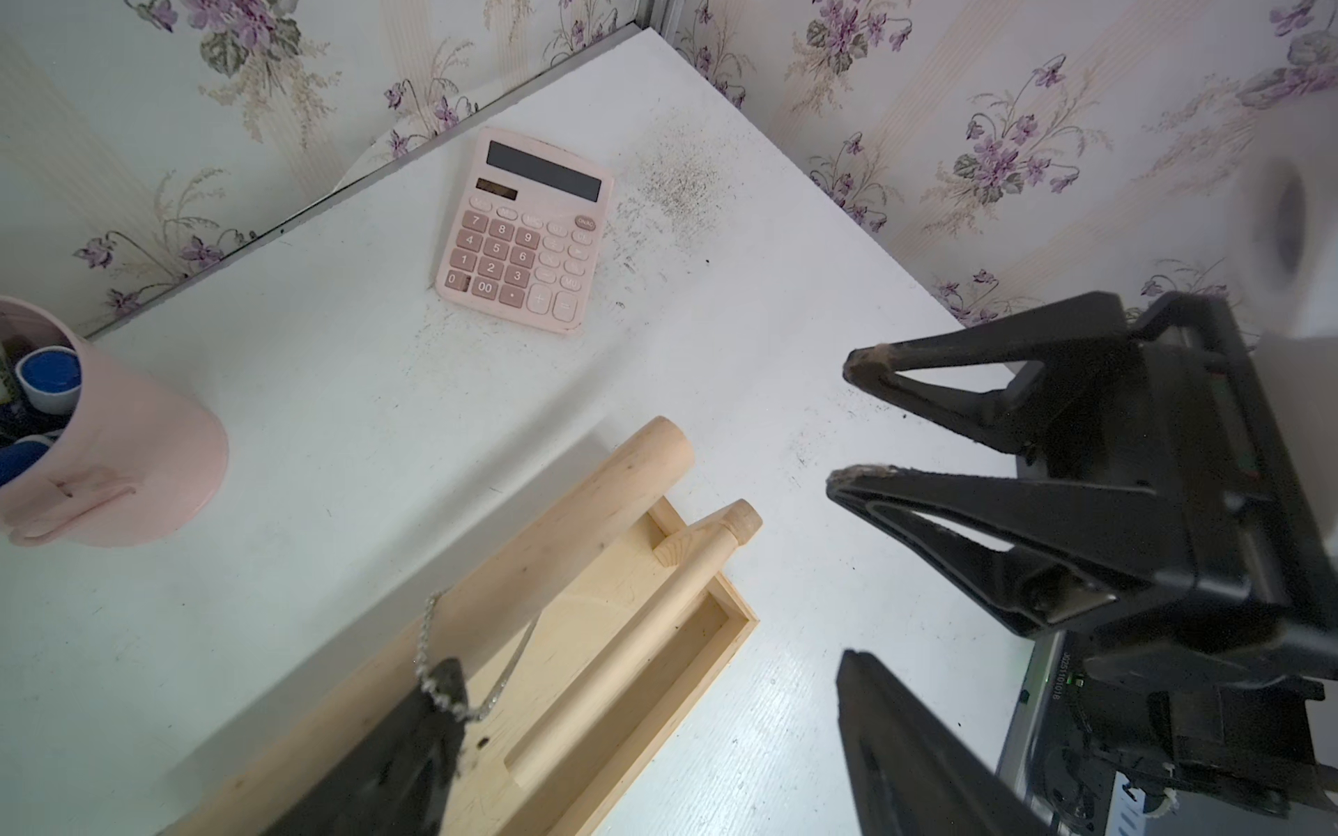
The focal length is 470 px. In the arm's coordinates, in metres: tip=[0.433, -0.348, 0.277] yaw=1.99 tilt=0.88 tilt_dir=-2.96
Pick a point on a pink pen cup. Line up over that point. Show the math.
Pink pen cup: pixel (127, 474)
Where the gripper would land: (557, 631)
Gap right in the picture ≈ -0.222 m
Gap up in the picture ≈ 0.071 m
Picture right, in the arm's axes = (cos(yaw), sin(yaw)) = (cos(1.99), sin(1.99)) = (-0.407, 0.913)
Picture up, in the arm's axes = (-sin(yaw), cos(yaw)) = (-0.913, -0.407)
Move = gap right × picture right + gap up × picture up = -0.222 × (-0.407, 0.913) + 0.071 × (-0.913, -0.407) = (0.026, -0.232) m
Target = tip + move = (0.433, -0.348) + (0.026, -0.232) = (0.459, -0.580) m
Length of the move = √(0.026² + (-0.232)²) = 0.233 m
Lined up already (within 0.02 m)? 0.233 ≥ 0.02, so no
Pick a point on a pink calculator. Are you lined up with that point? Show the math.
Pink calculator: pixel (527, 230)
Where the gripper would land: (557, 631)
Gap right in the picture ≈ -0.051 m
Gap up in the picture ≈ 0.292 m
Picture right, in the arm's axes = (cos(yaw), sin(yaw)) = (cos(1.99), sin(1.99)) = (-0.407, 0.913)
Picture up, in the arm's axes = (-sin(yaw), cos(yaw)) = (-0.913, -0.407)
Move = gap right × picture right + gap up × picture up = -0.051 × (-0.407, 0.913) + 0.292 × (-0.913, -0.407) = (-0.246, -0.165) m
Target = tip + move = (0.433, -0.348) + (-0.246, -0.165) = (0.187, -0.513) m
Length of the move = √((-0.246)² + (-0.165)²) = 0.296 m
Lined up (within 0.02 m)? 0.296 ≥ 0.02, so no
